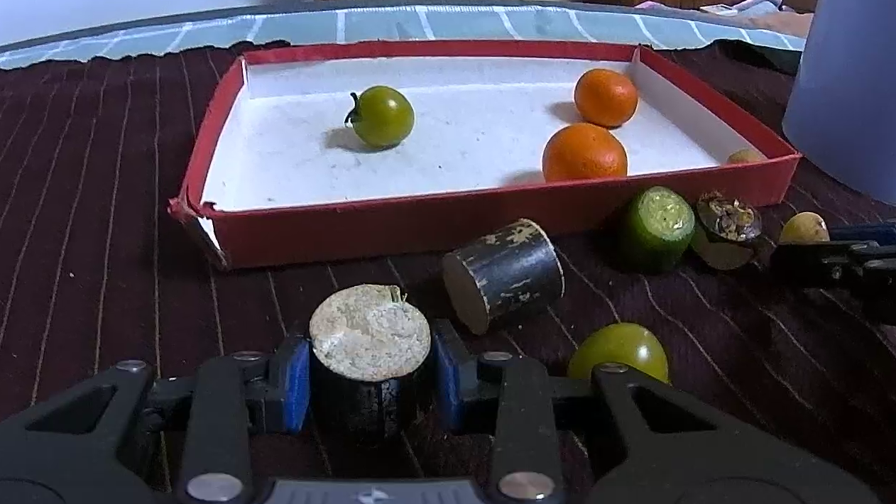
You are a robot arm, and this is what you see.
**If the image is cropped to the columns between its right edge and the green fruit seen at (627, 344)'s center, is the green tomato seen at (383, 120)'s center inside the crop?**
No.

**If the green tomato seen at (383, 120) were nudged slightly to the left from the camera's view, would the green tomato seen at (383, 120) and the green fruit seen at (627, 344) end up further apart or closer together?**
Further apart.

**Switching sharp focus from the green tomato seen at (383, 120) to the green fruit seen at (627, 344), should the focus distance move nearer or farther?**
Nearer.

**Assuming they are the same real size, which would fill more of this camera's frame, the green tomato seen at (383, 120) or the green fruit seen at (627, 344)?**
The green fruit.

